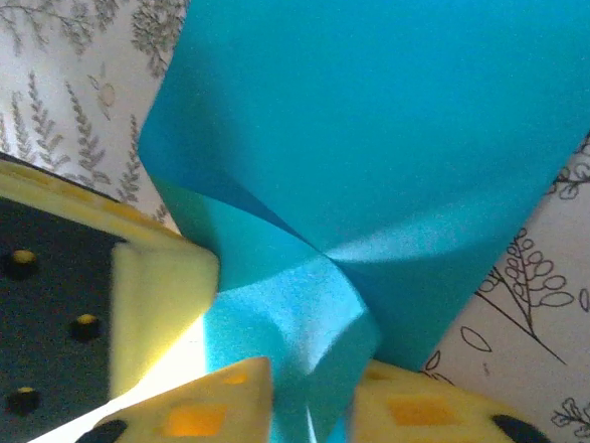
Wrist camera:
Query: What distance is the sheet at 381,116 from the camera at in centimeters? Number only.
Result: 8.1
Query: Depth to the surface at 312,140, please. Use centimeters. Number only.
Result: 9.1
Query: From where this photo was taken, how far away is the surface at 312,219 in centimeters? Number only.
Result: 9.3
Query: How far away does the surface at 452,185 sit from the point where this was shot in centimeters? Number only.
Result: 7.4
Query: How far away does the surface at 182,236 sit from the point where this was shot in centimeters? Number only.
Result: 11.8
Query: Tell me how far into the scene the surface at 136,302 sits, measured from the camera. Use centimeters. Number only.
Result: 8.3
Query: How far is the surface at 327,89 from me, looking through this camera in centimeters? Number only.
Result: 8.7
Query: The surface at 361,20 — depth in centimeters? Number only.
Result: 8.1
